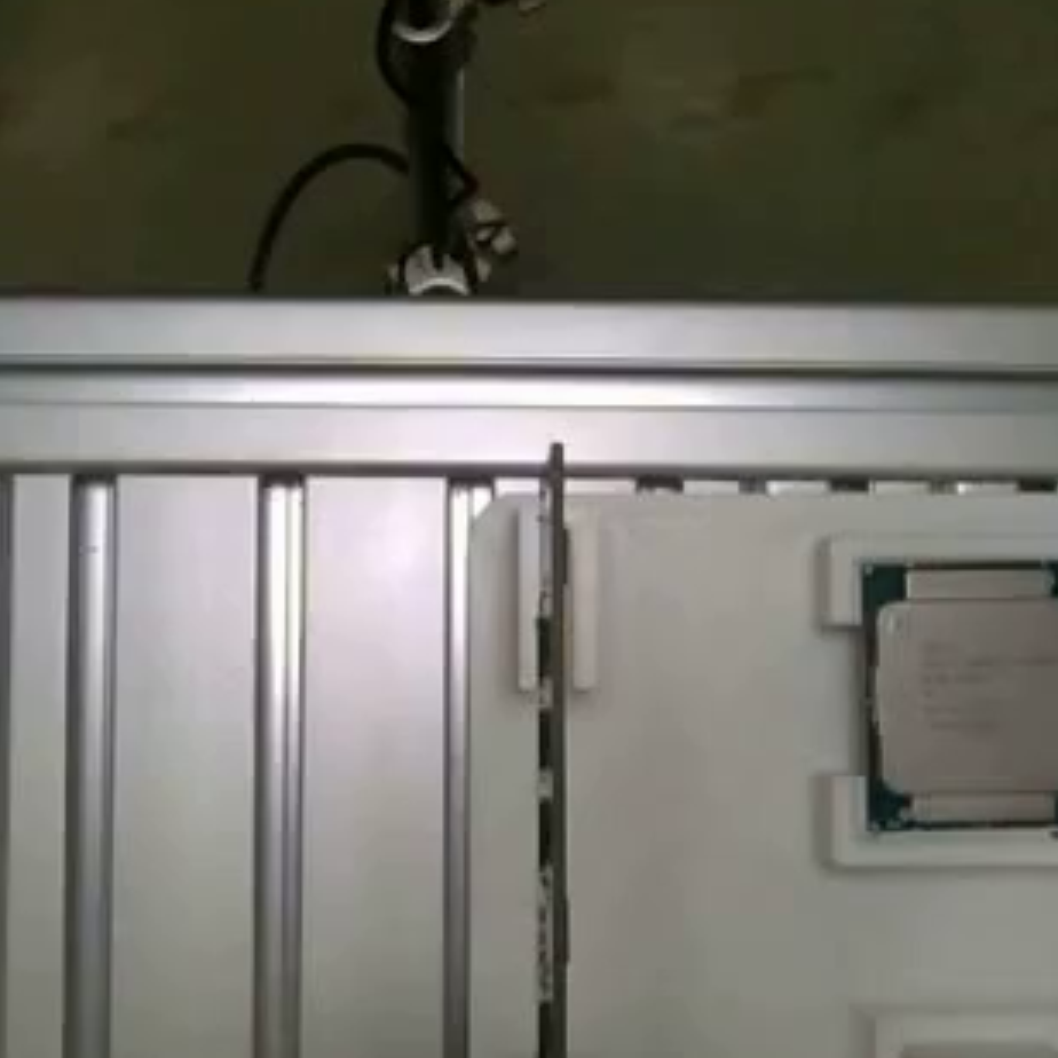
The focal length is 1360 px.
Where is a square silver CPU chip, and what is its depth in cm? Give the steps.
Location: (980, 647)
Edge pixels: (977, 566), (982, 827)
Size in the image = √((982 - 977)² + (827 - 566)²) = 261 px
Actual size ≈ 5.1 cm
Depth = focal length · actual size / size in the image = 1360 · 5.1 / 261 = 26.6 cm
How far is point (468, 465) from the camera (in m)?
0.284
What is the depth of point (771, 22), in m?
1.168
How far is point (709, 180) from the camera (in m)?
1.156
